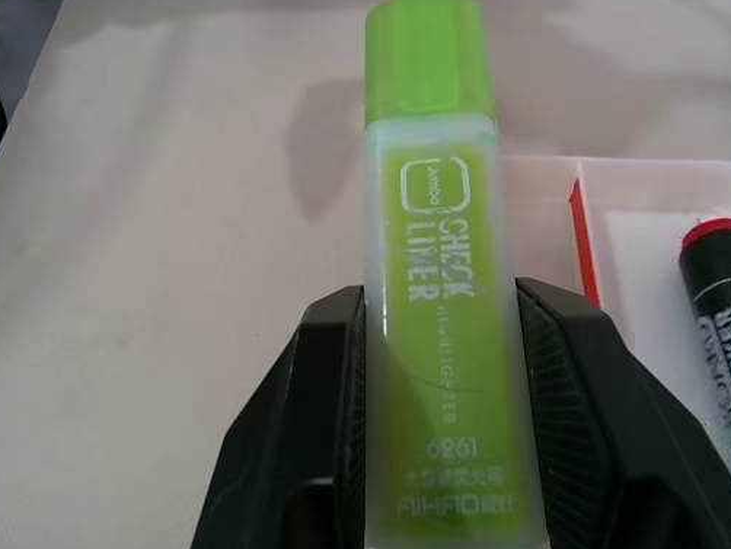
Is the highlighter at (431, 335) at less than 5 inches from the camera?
yes
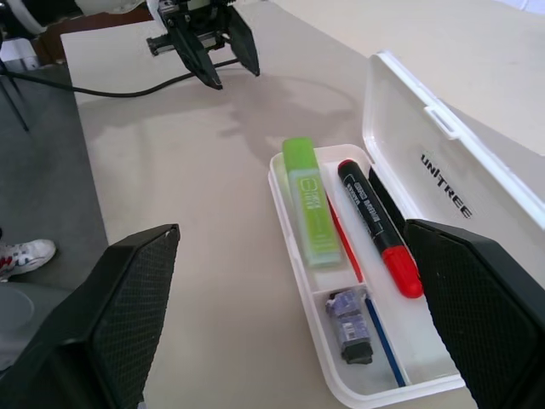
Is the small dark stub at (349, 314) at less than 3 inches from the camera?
no
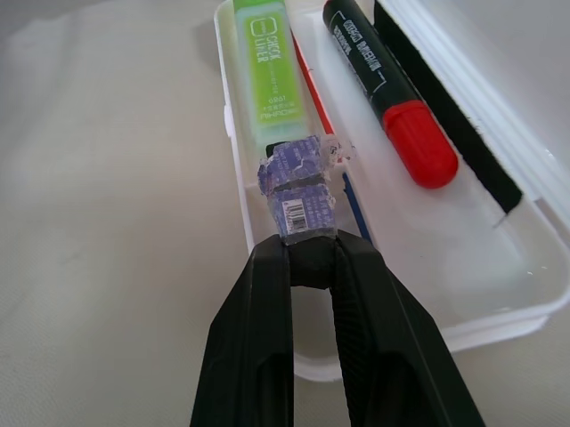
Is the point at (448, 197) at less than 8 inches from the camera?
yes
